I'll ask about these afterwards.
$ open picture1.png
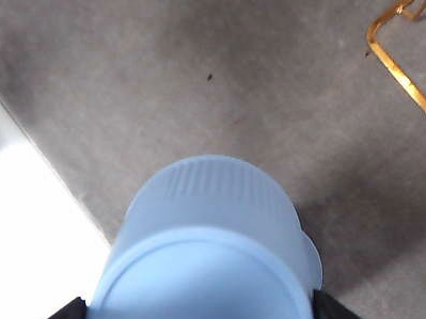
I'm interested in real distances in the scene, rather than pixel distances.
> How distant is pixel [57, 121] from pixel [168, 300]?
33.3 cm
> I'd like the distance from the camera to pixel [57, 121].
41.8 cm
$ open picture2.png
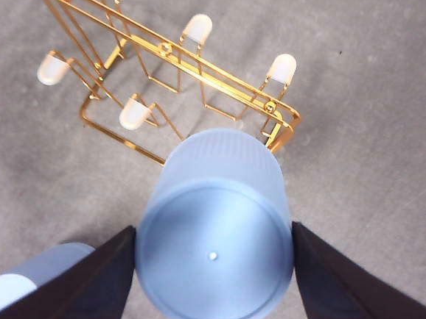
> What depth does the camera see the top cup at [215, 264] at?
12.0 cm
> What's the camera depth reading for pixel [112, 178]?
40.5 cm
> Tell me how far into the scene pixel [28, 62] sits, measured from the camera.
42.6 cm
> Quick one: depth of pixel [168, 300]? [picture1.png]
11.6 cm
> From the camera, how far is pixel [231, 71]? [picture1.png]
39.7 cm
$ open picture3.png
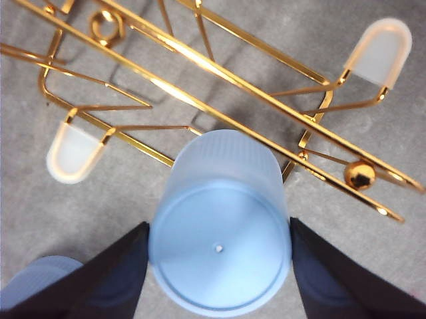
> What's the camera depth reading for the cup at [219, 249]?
11.8 cm
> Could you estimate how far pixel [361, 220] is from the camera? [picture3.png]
27.1 cm
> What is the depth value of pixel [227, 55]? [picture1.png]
39.9 cm
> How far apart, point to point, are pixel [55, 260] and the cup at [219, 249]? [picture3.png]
22.7 cm
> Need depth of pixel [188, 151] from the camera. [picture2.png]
14.6 cm
